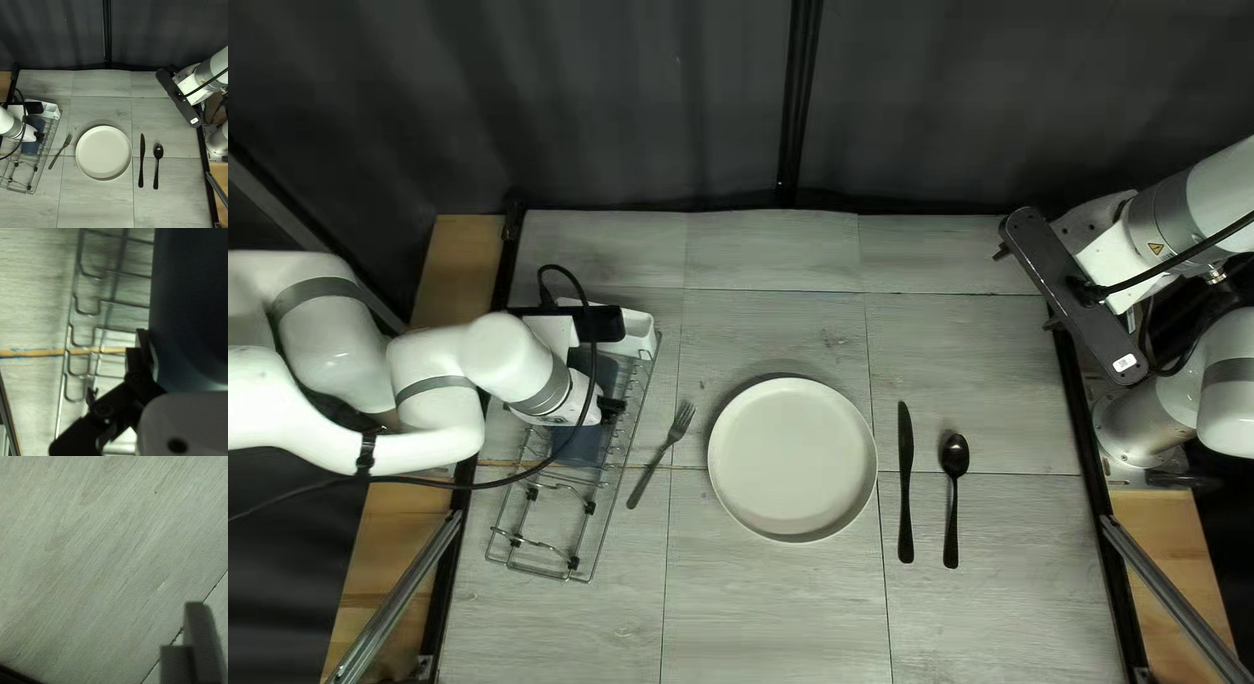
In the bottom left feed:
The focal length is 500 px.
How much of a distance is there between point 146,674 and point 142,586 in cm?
10.5

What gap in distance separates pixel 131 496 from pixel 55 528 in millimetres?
76

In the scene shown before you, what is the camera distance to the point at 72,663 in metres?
0.513

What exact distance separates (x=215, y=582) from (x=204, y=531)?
58 millimetres

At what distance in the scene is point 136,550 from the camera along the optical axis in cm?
48.9

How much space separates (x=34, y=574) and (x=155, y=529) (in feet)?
0.398

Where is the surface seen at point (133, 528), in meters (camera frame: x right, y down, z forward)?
(0.019, -0.039, 0.482)

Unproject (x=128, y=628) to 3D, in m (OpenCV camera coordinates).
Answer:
(0.015, 0.060, 0.517)

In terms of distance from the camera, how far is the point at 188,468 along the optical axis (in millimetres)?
476

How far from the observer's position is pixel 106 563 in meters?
0.486

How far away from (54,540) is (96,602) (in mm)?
76

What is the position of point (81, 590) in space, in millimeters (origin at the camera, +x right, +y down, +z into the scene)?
(-30, 20, 489)

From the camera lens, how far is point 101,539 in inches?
18.78

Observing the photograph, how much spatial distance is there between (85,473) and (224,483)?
0.448 feet

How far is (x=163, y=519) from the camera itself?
48.7cm

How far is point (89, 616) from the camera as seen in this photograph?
1.640 feet

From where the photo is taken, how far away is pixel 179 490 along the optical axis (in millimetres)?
481

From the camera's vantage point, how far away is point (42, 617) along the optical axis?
0.488 meters
